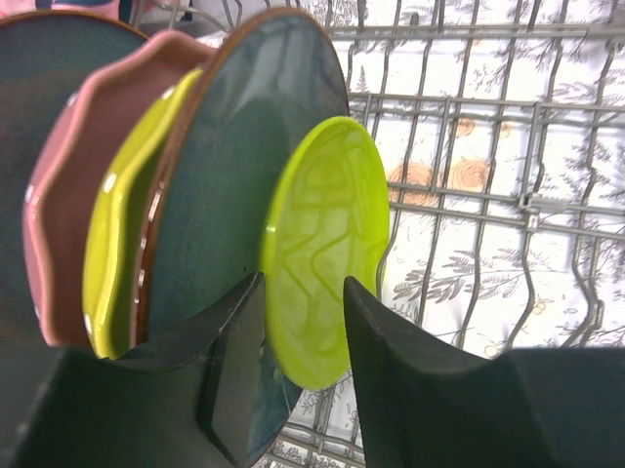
Which way, and how far, should the hand shift sideways to be centered on the smaller lime green plate @ [326, 233]?
right by 0.5 in
distance left right from fingers to the dish rack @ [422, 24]?
right by 3.6 in
What's the camera's distance to the dish rack?
about 11.7 in
Say the depth of the smaller lime green plate @ [326, 233].
about 8.0 in
